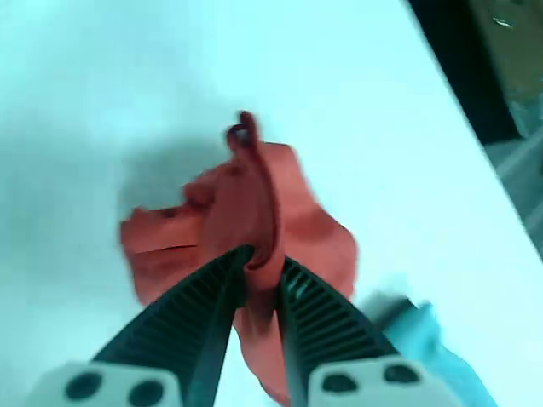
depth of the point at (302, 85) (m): 0.343
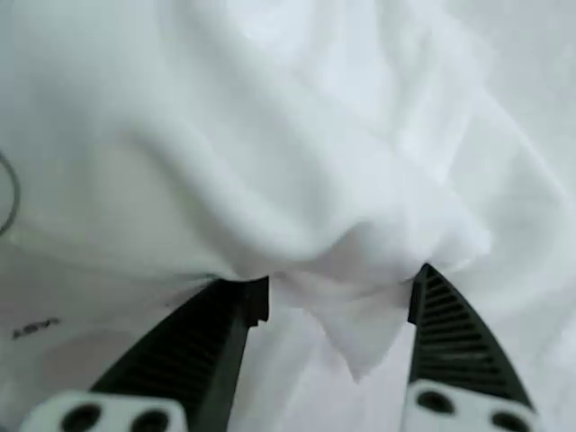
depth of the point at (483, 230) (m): 0.134
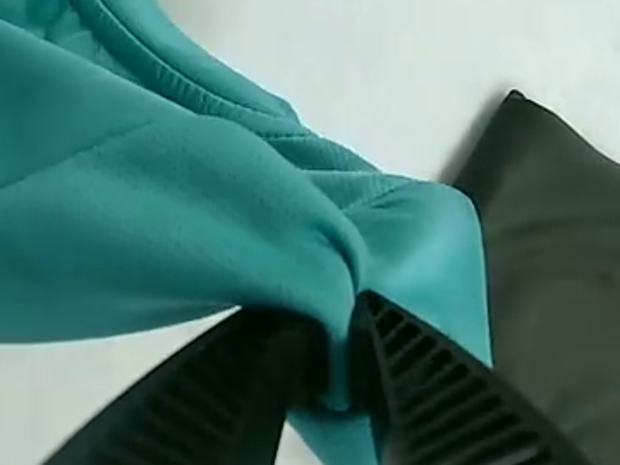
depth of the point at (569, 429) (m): 0.292
